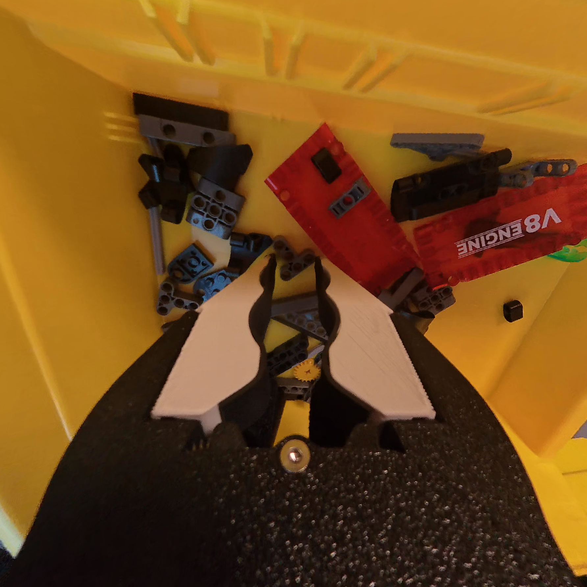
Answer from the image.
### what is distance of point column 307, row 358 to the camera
Estimated at 18.2 cm.

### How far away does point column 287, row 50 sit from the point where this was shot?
Looks like 6.2 cm.

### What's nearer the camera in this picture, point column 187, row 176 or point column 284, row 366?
Going with point column 187, row 176.

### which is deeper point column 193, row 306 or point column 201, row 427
That would be point column 193, row 306.

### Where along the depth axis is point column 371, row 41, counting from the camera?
5.6 cm from the camera.

